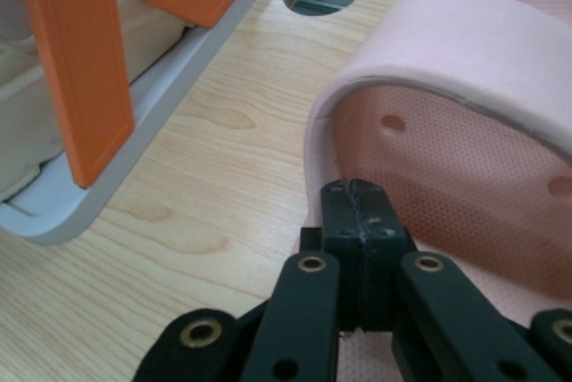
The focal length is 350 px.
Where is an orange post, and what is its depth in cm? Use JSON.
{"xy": [75, 24], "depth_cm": 12.9}
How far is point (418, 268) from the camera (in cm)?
7.1
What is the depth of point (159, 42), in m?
0.19
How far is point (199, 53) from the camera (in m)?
0.19
